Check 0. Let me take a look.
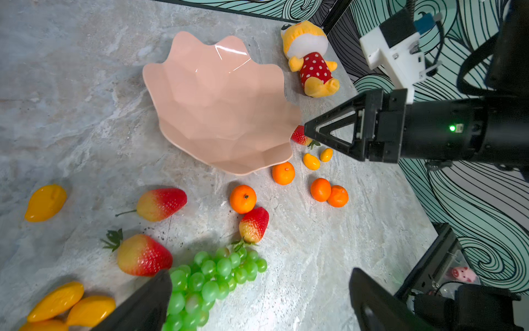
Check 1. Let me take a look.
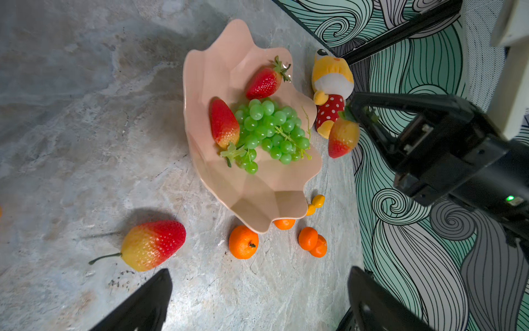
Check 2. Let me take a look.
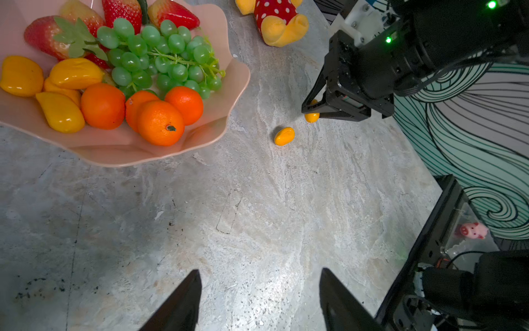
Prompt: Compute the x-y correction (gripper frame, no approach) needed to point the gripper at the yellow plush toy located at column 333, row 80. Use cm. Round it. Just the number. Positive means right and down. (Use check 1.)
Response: [17, -7]

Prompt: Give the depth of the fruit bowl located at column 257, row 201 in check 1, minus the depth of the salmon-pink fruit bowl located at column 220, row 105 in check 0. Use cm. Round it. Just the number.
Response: -9

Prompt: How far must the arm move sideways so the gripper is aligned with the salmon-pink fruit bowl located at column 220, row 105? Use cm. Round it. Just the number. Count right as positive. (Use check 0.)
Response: -7

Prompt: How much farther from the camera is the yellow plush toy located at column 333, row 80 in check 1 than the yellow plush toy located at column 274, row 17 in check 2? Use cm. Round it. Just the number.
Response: 11

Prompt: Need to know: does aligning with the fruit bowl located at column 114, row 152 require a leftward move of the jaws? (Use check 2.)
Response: yes

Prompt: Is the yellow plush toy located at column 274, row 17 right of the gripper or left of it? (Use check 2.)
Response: right

